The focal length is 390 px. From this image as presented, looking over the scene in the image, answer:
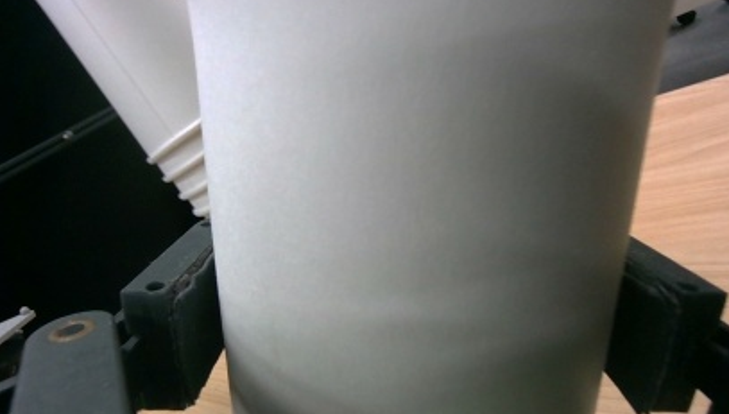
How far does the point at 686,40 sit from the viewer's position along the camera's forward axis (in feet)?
5.21

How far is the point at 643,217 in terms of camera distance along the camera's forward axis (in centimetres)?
29.8

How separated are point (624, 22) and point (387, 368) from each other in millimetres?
56

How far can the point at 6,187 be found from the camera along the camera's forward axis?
1062mm

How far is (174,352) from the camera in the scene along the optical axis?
6.7 centimetres

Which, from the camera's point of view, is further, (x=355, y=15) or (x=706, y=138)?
(x=706, y=138)

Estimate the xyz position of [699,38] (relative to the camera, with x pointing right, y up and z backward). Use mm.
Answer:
(1337, 673, -1543)

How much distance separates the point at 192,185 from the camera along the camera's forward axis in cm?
24.9

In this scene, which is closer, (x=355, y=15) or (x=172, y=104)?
(x=355, y=15)

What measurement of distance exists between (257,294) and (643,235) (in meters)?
0.31

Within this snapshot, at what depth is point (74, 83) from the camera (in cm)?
118.9

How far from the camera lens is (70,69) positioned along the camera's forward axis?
3.883 ft

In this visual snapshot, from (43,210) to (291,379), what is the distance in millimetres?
1395

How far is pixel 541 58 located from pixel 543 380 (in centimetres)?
4.8

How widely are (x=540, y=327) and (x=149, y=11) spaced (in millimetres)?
250

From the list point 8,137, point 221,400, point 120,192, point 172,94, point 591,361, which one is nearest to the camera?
point 591,361

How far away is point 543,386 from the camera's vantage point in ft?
0.20

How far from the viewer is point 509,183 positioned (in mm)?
50

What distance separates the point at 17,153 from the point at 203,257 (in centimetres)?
138.0

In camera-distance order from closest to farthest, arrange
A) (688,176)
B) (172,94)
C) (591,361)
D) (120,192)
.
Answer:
1. (591,361)
2. (172,94)
3. (688,176)
4. (120,192)

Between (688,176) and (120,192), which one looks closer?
(688,176)

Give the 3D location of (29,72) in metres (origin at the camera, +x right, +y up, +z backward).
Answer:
(-0.959, 0.385, -1.106)

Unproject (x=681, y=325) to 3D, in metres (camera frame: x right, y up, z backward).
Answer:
(0.052, -0.020, -0.064)
